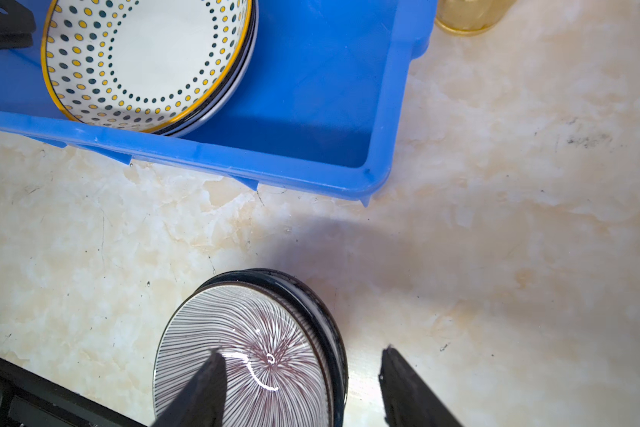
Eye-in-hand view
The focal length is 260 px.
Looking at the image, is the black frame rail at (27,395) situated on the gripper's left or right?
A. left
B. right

A

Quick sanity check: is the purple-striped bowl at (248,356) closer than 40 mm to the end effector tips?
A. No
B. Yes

A

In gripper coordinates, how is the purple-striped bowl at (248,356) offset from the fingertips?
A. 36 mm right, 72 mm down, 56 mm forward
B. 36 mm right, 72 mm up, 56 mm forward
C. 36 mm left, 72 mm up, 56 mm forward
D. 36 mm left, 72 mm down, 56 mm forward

D

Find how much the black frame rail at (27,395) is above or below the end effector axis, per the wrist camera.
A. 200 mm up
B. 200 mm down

B

